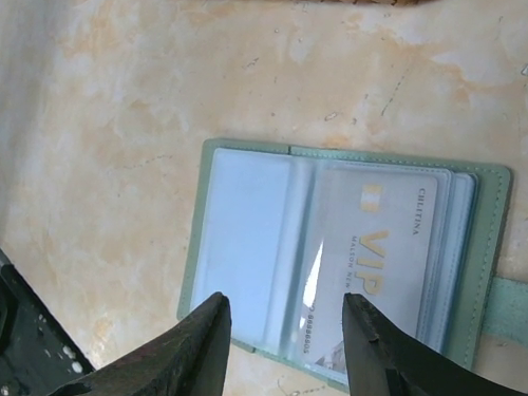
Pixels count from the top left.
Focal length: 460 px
Is the tan-gold credit card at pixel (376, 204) on the left or right of the gripper as seen in the photo?
[A] right
[B] left
[A]
The wallet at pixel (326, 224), left or right of the fingertips, and how much?
16mm right.
How far ahead of your fingertips is the tan-gold credit card, counting only the way the gripper faces?
[A] 51mm
[B] 18mm
[C] 86mm
[D] 31mm
[A]
Approach-axis distance from fingertips to the wallet, please.
[A] 53mm
[B] 91mm
[A]
